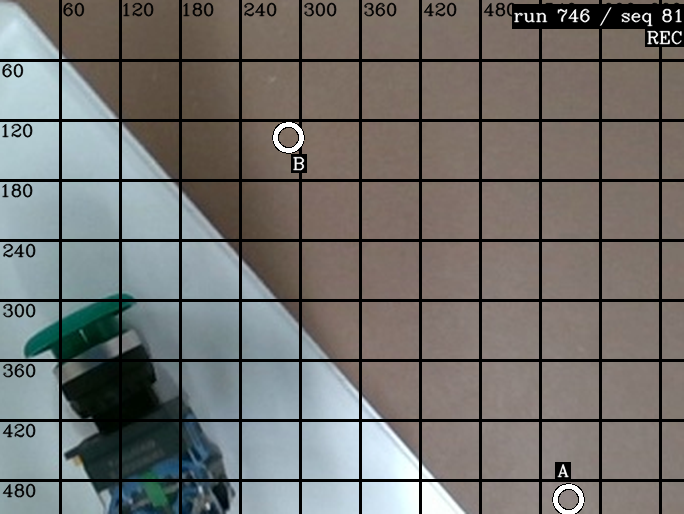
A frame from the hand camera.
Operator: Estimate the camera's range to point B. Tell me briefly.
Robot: Roughly 343 millimetres.
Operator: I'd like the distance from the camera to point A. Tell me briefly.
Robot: Point A sits about 330 millimetres away.
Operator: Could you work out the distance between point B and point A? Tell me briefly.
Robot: That's roughly 198 millimetres.
